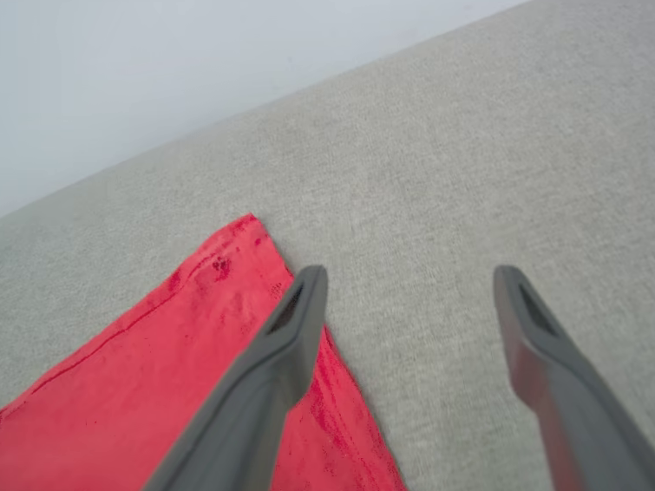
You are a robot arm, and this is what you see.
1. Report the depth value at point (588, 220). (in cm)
About 20 cm
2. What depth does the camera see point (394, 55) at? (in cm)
About 41 cm
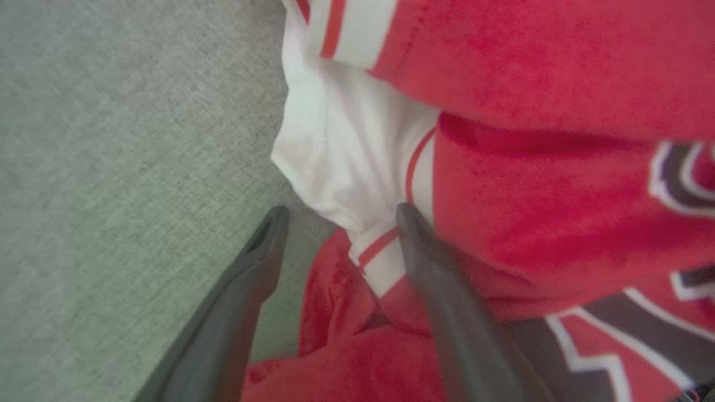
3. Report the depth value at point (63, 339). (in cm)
About 9 cm
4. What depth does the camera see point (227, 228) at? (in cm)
About 10 cm
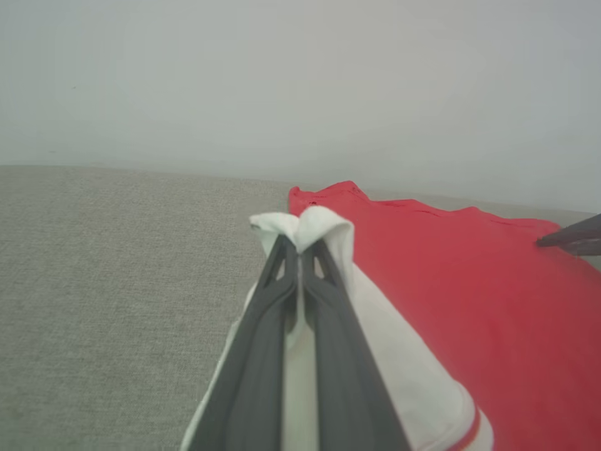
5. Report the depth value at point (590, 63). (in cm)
About 46 cm
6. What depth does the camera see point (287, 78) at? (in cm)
About 46 cm
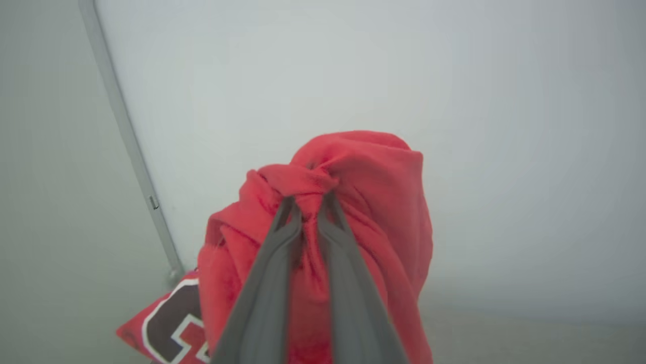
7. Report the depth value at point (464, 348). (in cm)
About 35 cm
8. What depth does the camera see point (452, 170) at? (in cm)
About 46 cm
